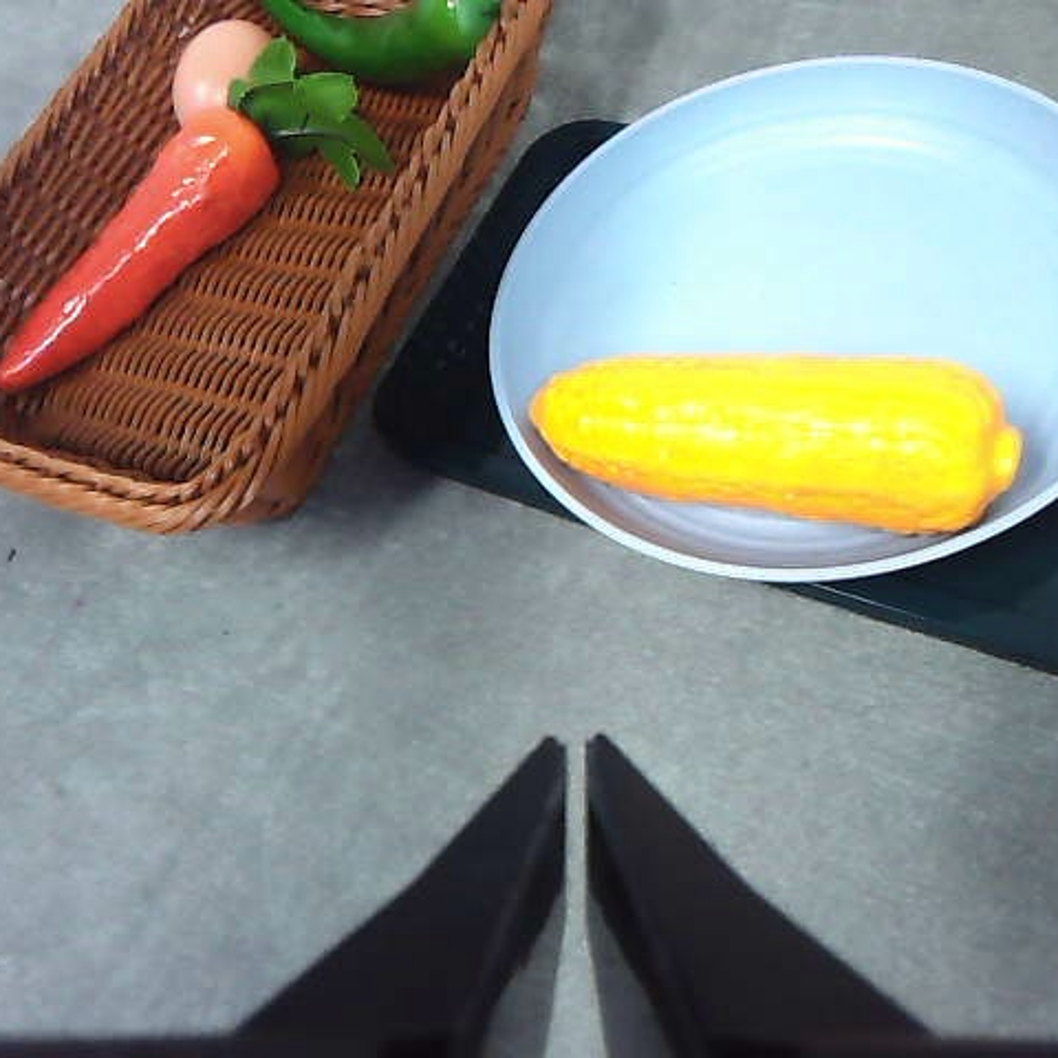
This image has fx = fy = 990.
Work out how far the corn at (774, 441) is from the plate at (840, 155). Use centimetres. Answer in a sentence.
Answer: Between the corn at (774, 441) and the plate at (840, 155), the distance is 14.1 centimetres.
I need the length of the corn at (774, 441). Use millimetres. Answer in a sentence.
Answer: The longest visible dimension of the corn at (774, 441) is 130 millimetres.
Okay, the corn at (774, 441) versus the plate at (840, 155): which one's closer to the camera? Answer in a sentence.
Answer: Between the plate at (840, 155) and the corn at (774, 441), the nearer to the camera turns out to be the corn.
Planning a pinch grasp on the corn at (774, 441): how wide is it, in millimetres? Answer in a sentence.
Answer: Edge to edge, the corn at (774, 441) spans 43 millimetres.
